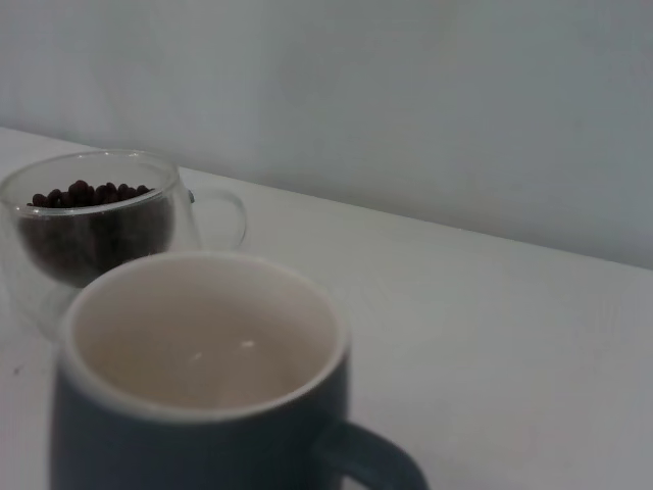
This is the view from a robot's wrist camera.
Prompt: Give the depth of pixel (258, 152) relative to the camera.
Response: approx. 515 mm

Prompt: Tell me the distance from the viewpoint to pixel (586, 223).
Response: approx. 432 mm

Prompt: Please tell me the depth of pixel (219, 63) as seen from the camera.
Response: approx. 487 mm

Prompt: I want to know how far pixel (301, 25) is from the camera.
Response: approx. 443 mm

